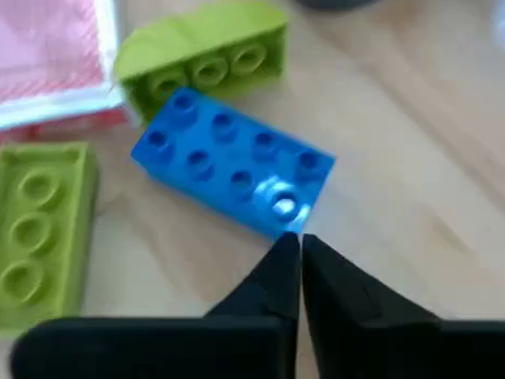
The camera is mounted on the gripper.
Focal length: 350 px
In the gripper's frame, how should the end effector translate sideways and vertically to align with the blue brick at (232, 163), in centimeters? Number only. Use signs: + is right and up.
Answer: (-2.2, 2.2)
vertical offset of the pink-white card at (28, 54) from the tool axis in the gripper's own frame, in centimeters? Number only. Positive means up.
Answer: 5.7
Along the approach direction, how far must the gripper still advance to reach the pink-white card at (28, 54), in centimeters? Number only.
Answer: 4.7
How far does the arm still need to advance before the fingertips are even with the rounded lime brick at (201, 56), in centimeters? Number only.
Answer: 4.3
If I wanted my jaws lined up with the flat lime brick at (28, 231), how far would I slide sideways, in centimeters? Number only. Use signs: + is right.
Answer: -9.2
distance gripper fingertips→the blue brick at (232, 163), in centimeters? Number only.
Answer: 3.6
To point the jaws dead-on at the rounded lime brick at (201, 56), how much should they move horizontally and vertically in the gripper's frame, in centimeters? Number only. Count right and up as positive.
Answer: (-3.5, 5.6)
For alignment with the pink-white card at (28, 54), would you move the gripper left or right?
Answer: left
